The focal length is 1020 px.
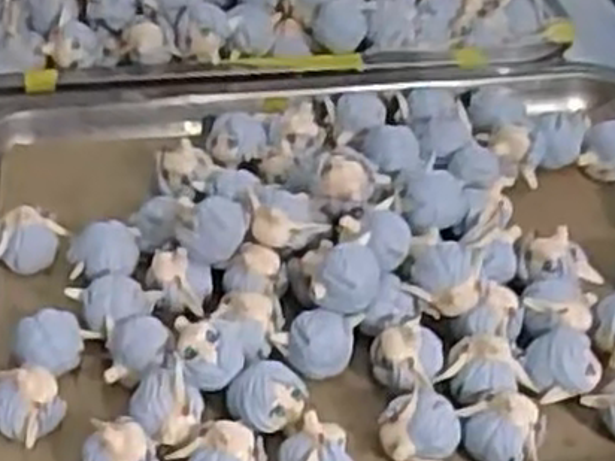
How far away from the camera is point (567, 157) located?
1.588 feet

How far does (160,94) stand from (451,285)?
0.200 meters

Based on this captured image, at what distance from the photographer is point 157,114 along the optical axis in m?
0.505

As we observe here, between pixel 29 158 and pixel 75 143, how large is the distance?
0.023m

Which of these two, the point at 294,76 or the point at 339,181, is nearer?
the point at 339,181

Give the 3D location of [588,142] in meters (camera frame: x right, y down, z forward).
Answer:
(0.126, -0.039, 0.486)

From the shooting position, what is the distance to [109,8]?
524 millimetres

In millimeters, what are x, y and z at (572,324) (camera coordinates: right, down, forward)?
(97, 35, 388)

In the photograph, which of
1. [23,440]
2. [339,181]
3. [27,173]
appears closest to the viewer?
[23,440]

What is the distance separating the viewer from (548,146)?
46.8 centimetres

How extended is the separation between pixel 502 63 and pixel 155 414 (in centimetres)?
28.2

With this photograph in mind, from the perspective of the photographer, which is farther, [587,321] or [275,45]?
[275,45]

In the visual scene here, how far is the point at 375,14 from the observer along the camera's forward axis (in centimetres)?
54.4

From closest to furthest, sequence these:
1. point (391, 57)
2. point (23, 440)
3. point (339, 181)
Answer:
point (23, 440) → point (339, 181) → point (391, 57)

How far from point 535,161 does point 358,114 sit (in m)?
0.085

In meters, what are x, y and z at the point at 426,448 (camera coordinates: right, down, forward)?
(0.040, 0.074, 0.348)

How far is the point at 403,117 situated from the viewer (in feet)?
1.638

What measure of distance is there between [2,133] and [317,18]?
0.170 m

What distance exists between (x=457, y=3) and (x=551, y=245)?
0.661 feet

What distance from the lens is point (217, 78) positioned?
1.701 ft

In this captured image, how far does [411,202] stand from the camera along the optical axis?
0.423 metres

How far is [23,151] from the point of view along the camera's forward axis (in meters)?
0.488
